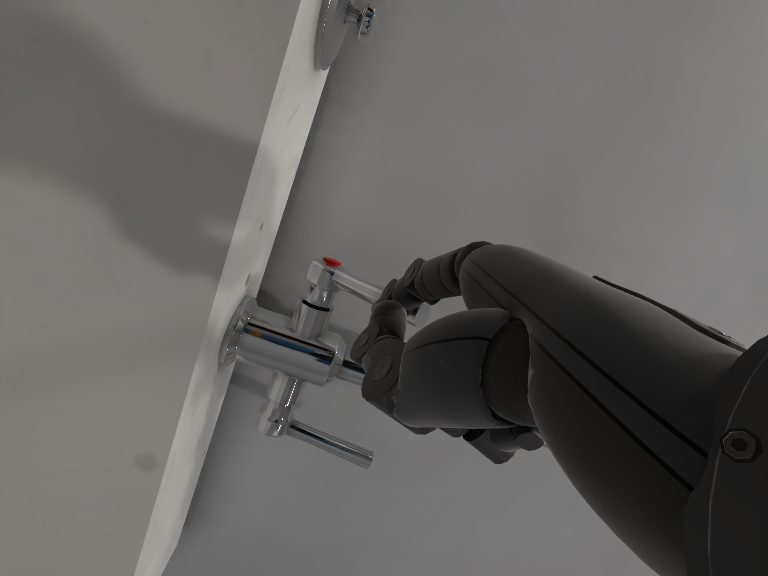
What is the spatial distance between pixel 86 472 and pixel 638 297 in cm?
29.6

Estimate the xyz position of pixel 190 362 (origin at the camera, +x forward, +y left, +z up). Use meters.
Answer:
(0.211, 0.110, -0.042)

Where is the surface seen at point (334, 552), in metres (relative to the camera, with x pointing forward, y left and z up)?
(0.415, 0.055, -0.295)

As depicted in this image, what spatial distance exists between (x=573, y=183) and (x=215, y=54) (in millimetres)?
283

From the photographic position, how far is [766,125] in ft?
1.03

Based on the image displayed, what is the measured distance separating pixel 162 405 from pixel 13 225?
0.384ft

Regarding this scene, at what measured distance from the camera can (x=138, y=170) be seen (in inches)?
7.11

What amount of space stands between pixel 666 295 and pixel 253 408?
1.341 feet

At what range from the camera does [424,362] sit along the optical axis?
9.7 cm

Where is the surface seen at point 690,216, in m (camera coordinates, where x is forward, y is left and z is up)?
(0.331, -0.273, 0.064)

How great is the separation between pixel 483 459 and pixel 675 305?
0.24 meters

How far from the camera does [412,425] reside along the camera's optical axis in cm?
11.4

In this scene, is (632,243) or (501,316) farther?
(632,243)

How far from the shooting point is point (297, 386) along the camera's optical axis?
27.8 cm

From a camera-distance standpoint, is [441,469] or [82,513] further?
[441,469]

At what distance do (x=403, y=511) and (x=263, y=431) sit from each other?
8.34 inches

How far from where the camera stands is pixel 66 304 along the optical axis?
19.5cm

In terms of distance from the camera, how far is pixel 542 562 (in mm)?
433

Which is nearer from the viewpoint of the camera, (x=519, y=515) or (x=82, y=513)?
(x=82, y=513)

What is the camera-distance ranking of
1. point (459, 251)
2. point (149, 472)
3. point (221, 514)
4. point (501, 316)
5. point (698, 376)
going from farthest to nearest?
1. point (221, 514)
2. point (149, 472)
3. point (459, 251)
4. point (501, 316)
5. point (698, 376)

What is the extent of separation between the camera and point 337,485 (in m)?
0.39

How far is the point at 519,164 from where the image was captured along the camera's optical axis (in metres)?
0.31

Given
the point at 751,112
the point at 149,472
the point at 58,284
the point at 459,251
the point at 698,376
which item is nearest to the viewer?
the point at 698,376
